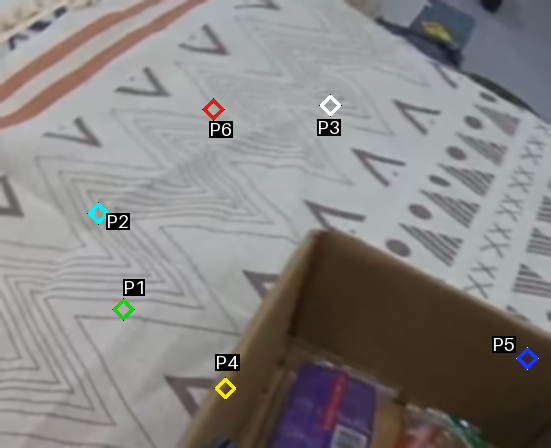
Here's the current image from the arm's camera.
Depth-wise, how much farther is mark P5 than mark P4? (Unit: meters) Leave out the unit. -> 0.042
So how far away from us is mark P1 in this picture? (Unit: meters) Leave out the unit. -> 0.330
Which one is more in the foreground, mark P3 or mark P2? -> mark P2
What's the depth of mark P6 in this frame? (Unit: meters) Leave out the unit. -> 0.474
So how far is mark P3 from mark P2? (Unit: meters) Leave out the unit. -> 0.221
